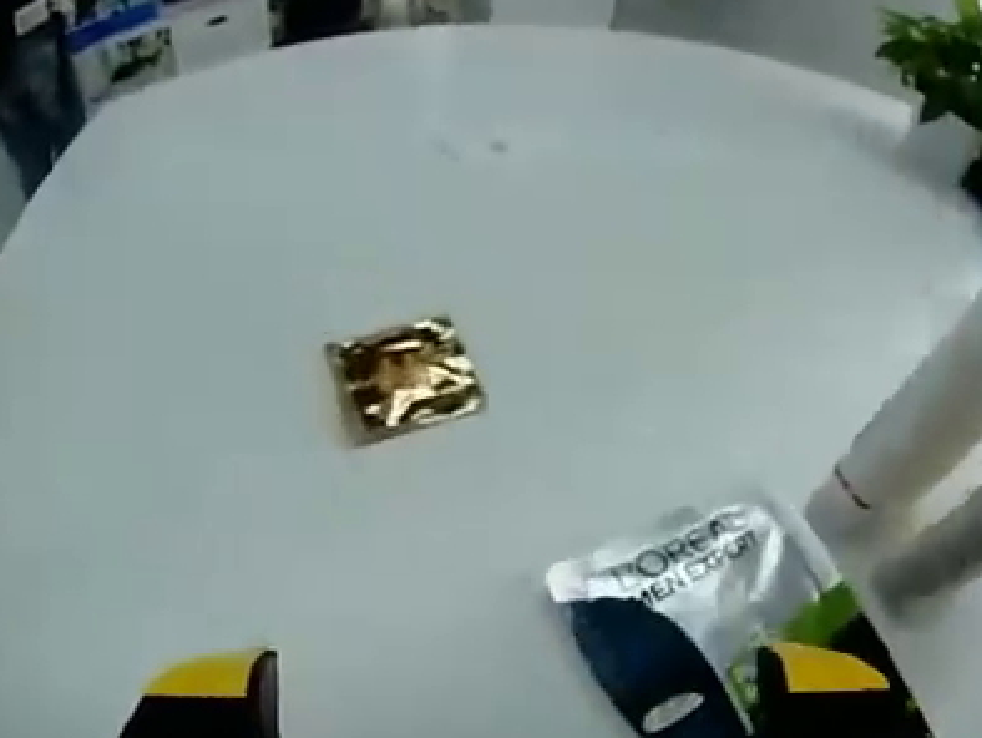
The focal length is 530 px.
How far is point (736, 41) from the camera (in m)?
2.02
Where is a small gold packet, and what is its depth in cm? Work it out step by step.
Pixel: (405, 377)
Opposite edges: (339, 396), (466, 359)
Size in the image = √((466 - 339)² + (396 - 359)²) = 132 px
Real size ≈ 6.2 cm
Depth = focal length × real size / size in the image = 530 × 6.2 / 132 = 24.9 cm
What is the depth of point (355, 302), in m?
0.27
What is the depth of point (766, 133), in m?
0.51
